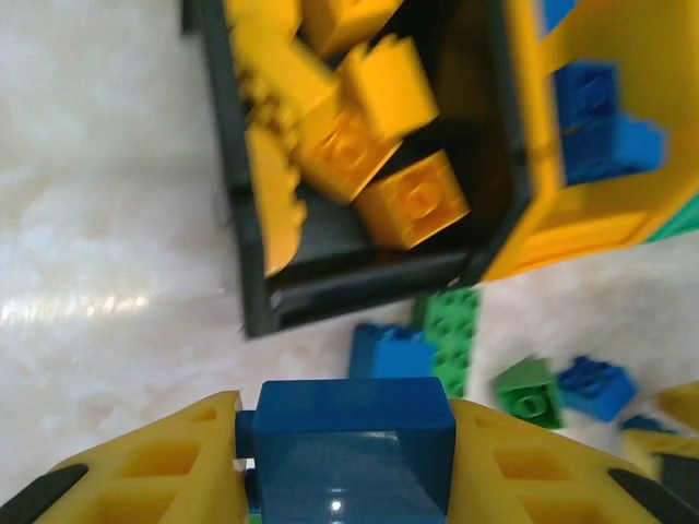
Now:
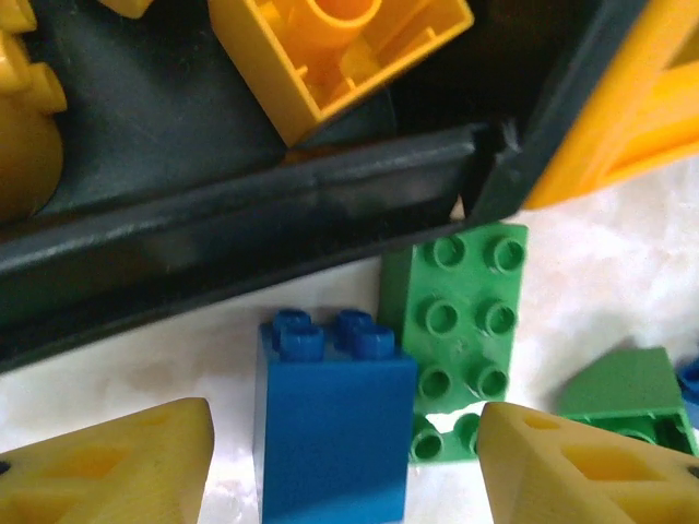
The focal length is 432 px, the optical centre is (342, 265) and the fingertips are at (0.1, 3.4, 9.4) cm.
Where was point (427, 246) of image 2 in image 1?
[438, 295]
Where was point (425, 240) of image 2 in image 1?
[442, 292]
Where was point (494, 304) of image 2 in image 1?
[465, 324]
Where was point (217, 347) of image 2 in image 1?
[333, 338]
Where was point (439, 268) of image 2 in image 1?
[443, 305]
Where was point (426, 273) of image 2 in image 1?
[436, 307]
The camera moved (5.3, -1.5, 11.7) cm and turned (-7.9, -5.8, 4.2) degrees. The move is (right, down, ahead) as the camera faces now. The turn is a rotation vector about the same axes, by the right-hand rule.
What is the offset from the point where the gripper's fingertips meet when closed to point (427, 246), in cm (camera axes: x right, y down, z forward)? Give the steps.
Same point in image 1: (438, 295)
Lens distortion: small
Corrected for the turn = (438, 295) rotated by (7.9, 5.8, -4.2) degrees = (485, 226)
Parallax in x = 485 - 427 = 58 px
Pixels from centre = 485 - 342 = 143 px
Depth = (focal length * move right - pixels from centre * move ahead) / parallax = (432 * 5.3 - 143 * 11.7) / 58 = (2289.6 - 1673.1) / 58 = 616.5 / 58 = 10.6 cm
Right of the camera = (x - centre x) * depth / focal length = (427 - 342) * 10.6 / 432 = 2.1 cm
Down from the camera = (y - centre y) * depth / focal length = (246 - 265) * 10.6 / 432 = -0.5 cm
Offset = (right, down, depth) - fingertips = (2.1, -0.5, 10.6) - (0.1, 3.4, 9.4) = (2.0, -3.9, 1.2) cm
Would the fingertips close on that exact spot? no
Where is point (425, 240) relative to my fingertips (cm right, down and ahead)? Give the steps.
Same point in image 1: (442, 292)
Lens distortion: small
Corrected for the turn = (442, 292) rotated by (7.9, 5.8, -4.2) degrees = (489, 223)
Parallax in x = 489 - 425 = 64 px
Pixels from centre = 489 - 342 = 147 px
Depth = (focal length * move right - pixels from centre * move ahead) / parallax = (432 * 5.3 - 147 * 11.7) / 64 = (2289.6 - 1719.9) / 64 = 569.7 / 64 = 8.9 cm
Right of the camera = (x - centre x) * depth / focal length = (425 - 342) * 8.9 / 432 = 1.7 cm
Down from the camera = (y - centre y) * depth / focal length = (240 - 265) * 8.9 / 432 = -0.5 cm
Offset = (right, down, depth) - fingertips = (1.7, -0.5, 8.9) - (0.1, 3.4, 9.4) = (1.6, -3.9, -0.5) cm
Would the fingertips close on that exact spot? no
